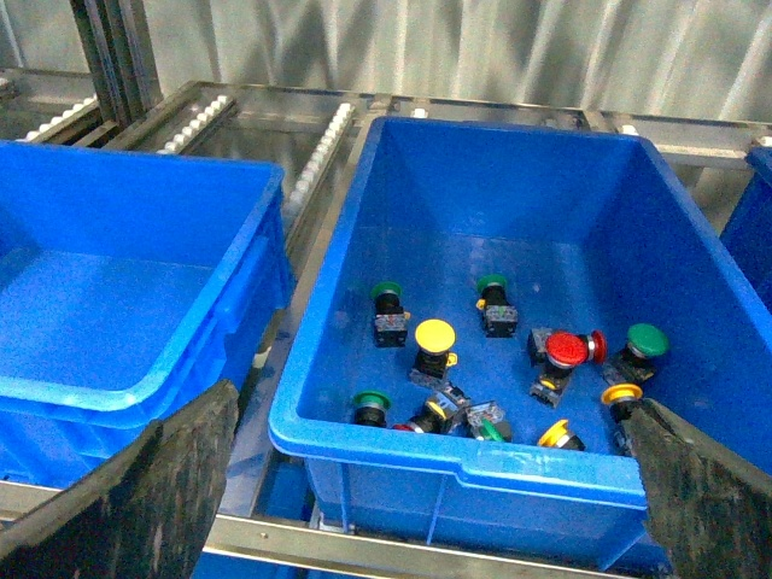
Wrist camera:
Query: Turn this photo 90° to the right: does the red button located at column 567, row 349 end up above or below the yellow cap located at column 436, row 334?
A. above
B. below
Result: B.
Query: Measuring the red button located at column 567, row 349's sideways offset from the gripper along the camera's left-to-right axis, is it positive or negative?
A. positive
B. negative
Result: A.
